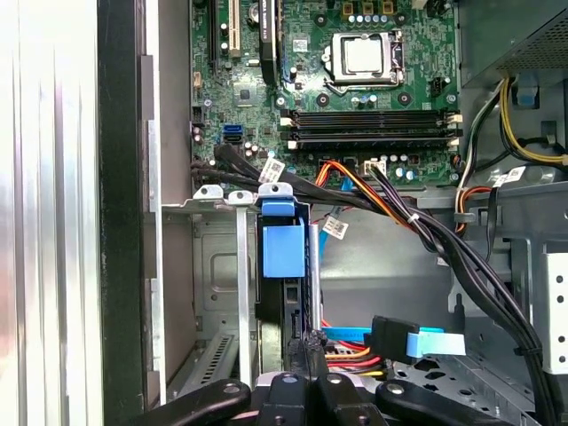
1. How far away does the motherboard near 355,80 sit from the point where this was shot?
12.5 inches.
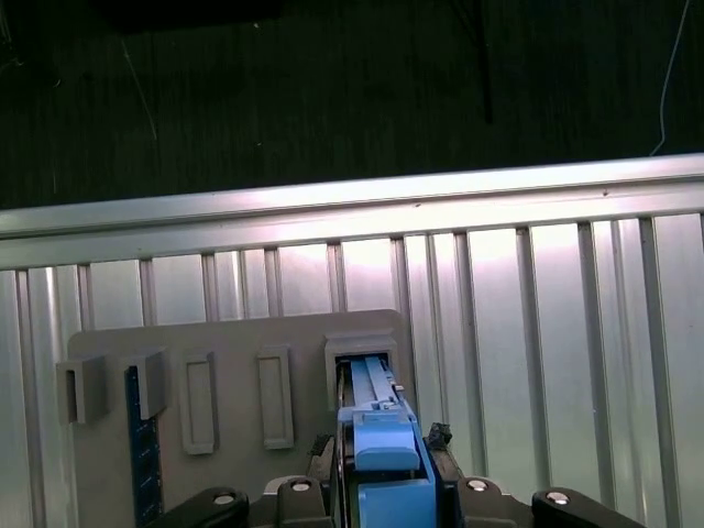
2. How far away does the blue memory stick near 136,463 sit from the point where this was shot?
9.3 inches.
